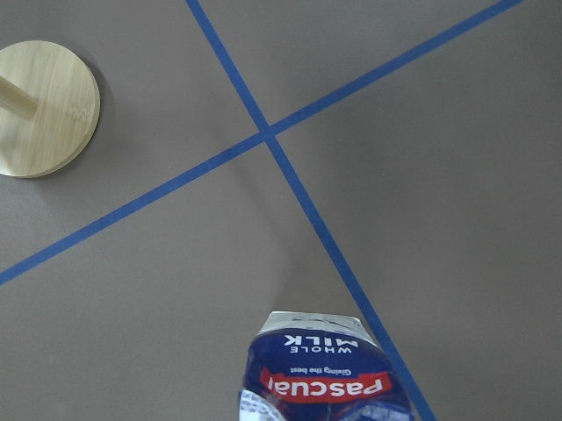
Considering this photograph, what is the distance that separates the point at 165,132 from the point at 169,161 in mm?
28

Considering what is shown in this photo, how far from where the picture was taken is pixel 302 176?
353mm

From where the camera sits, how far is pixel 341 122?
357 mm

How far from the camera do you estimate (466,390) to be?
322mm

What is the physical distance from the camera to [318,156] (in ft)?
1.161

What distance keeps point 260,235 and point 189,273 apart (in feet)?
0.224

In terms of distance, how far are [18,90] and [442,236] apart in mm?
373

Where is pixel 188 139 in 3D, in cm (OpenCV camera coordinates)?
(-8.3, -6.5, 36.3)

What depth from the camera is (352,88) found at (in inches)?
14.19

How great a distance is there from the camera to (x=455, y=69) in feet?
1.171

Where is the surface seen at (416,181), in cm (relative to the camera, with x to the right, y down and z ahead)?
(11.5, -2.6, 34.6)

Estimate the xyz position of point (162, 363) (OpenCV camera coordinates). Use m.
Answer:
(-0.099, 0.125, 0.339)

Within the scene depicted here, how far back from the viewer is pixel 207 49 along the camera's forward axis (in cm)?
37.3

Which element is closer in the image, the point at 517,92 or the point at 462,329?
the point at 462,329

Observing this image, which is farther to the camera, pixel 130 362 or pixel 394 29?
pixel 394 29

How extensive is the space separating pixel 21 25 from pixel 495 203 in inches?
18.21

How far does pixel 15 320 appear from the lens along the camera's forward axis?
1.150ft

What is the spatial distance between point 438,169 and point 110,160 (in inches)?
11.29

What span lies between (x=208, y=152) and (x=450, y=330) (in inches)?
9.88

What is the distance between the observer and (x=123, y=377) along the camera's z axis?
33.9cm

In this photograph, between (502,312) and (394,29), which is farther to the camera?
(394,29)
